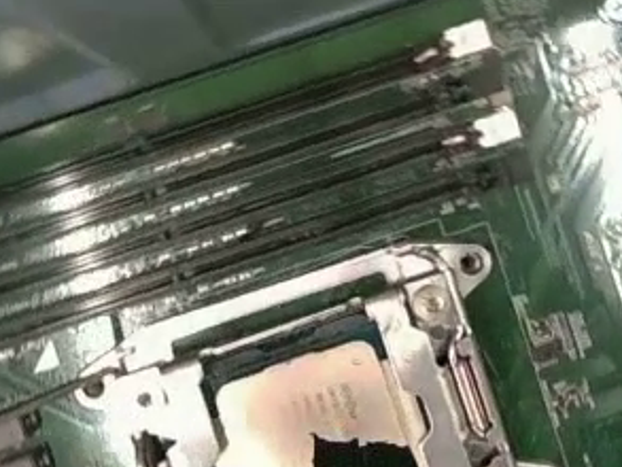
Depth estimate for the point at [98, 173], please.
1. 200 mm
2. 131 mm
1. 200 mm
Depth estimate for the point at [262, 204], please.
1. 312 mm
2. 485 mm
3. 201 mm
3. 201 mm
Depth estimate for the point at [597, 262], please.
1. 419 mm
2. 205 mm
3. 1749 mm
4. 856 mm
2. 205 mm
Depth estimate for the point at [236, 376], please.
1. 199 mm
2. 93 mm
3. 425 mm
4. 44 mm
1. 199 mm
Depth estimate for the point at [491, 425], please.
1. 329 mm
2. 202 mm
2. 202 mm
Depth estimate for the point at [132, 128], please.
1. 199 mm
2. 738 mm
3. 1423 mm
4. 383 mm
1. 199 mm
